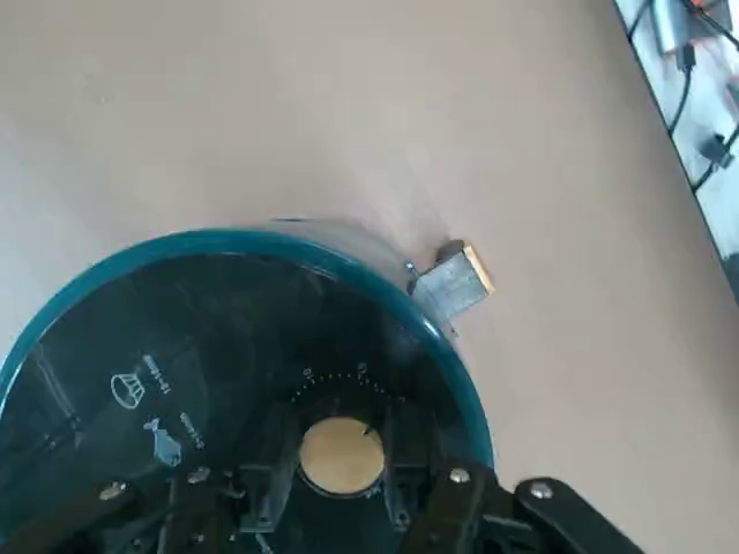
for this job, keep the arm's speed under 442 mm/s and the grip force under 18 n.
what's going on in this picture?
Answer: a gripper is over a dark, teal-rimmed appliance with a tan round dial and food icons, sitting on a plain beige surface with some cables off in the corner.
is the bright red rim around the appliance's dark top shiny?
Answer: the rim is actually teal, not red, and it does look shiny.
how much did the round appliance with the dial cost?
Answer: can't tell from a photo
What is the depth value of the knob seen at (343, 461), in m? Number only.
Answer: 0.154
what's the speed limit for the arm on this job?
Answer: the arm has to stay under 442 mm/s.
